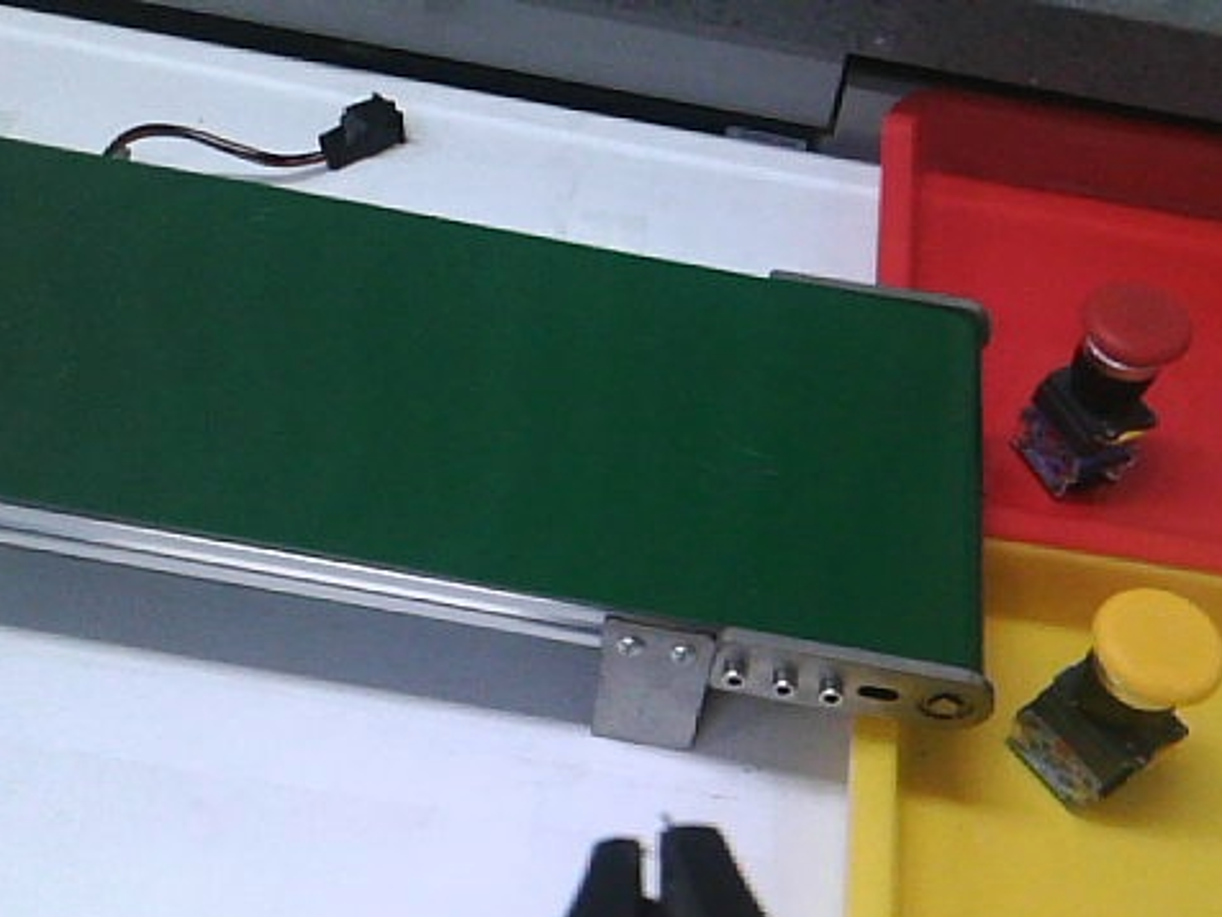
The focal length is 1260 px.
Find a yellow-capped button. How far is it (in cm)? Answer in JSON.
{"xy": [1159, 648], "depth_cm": 36.0}
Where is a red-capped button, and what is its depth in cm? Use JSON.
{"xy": [1135, 322], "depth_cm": 43.5}
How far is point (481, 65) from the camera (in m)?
0.60
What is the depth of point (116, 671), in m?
0.41
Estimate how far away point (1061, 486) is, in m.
0.48
